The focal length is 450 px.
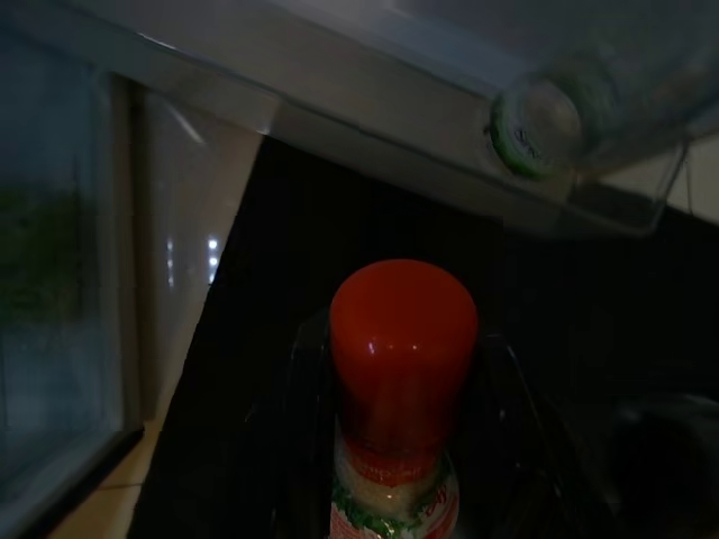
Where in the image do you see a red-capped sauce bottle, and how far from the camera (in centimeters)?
(402, 348), 6.9 centimeters

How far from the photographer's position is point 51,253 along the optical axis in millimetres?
439

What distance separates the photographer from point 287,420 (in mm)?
68

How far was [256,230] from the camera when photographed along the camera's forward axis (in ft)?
1.898

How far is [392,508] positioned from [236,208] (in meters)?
0.530

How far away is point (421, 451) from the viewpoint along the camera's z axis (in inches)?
3.28

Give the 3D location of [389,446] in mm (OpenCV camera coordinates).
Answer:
(5, 32, 82)

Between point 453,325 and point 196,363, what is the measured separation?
1.821 ft

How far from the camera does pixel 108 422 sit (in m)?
0.504

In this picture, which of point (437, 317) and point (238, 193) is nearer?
point (437, 317)

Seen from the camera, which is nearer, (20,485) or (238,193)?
(20,485)

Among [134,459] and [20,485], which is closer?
[20,485]

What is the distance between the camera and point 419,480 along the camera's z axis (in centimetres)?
8.9

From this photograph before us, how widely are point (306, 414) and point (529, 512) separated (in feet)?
0.118

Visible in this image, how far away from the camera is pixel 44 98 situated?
0.441 meters

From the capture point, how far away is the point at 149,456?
1.832 feet

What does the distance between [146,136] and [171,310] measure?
224 millimetres

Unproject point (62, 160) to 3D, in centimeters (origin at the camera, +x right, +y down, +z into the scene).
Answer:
(-31.2, -11.6, 46.1)
